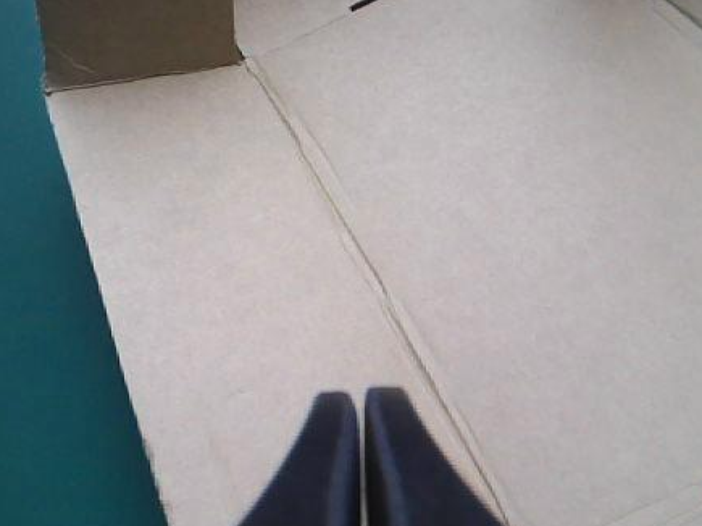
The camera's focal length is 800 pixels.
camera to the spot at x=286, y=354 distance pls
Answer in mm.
295 mm
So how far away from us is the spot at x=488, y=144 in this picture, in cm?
32.5 cm
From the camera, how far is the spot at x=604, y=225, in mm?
297 mm
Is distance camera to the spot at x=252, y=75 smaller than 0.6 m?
Yes
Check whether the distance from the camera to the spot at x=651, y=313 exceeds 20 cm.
Yes
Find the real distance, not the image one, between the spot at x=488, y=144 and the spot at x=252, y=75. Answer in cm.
11.9 cm
